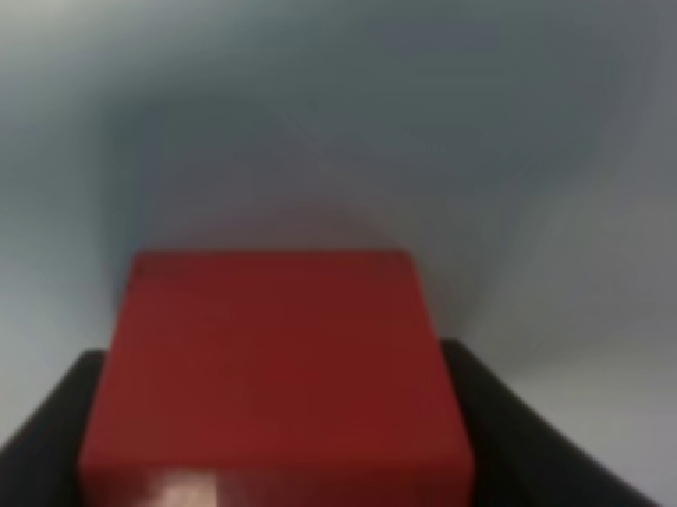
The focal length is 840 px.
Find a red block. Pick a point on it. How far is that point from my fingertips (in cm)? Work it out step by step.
Where the fingertips would meet: at (262, 393), depth ≈ 12.0 cm
Red block: at (270, 380), depth ≈ 10.1 cm
Ahead = object depth - fingertip depth = 10.1 - 12.0 = -1.9 cm
Right of the fingertips ≈ 0.0 cm
Down from the fingertips ≈ -0.6 cm
Total distance = sqrt(ahead^2 + right^2 + down^2) = sqrt((-1.9)^2 + 0.0^2 + (-0.6)^2) = 2.0 cm
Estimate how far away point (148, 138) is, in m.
0.111
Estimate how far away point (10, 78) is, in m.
0.108
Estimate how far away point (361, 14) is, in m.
0.102
